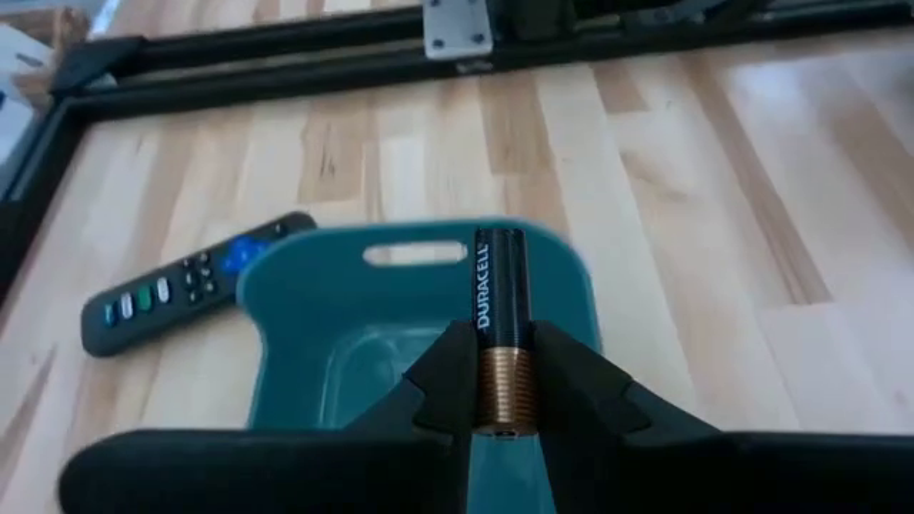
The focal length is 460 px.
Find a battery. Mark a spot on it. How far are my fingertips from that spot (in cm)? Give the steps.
Where the fingertips would meet: at (504, 342), depth ≈ 11.0 cm
Battery: at (506, 401), depth ≈ 8.6 cm
Ahead = object depth - fingertip depth = 8.6 - 11.0 = -2.4 cm
Right of the fingertips ≈ -0.2 cm
Down from the fingertips ≈ 0.7 cm
Straight-line distance = sqrt(ahead^2 + right^2 + down^2) = sqrt((-2.4)^2 + (-0.2)^2 + 0.7^2) = 2.5 cm
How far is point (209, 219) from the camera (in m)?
0.304
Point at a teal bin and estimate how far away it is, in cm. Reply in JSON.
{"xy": [350, 316], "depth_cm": 23.4}
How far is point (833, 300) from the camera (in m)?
0.242
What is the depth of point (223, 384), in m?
0.247
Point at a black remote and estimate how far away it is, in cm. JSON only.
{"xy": [157, 301], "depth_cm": 25.4}
